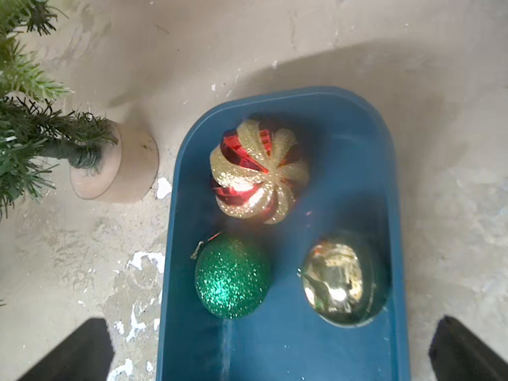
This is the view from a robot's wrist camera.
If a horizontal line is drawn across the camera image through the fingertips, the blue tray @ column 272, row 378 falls below it.
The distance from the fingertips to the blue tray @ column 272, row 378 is 20.4 centimeters.
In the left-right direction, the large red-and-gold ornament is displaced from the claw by 0.8 centimeters to the left.
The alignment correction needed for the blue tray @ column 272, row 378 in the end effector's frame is 0.1 centimeters to the right and 18.0 centimeters down.
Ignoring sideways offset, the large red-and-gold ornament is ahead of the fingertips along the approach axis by 13.5 centimeters.
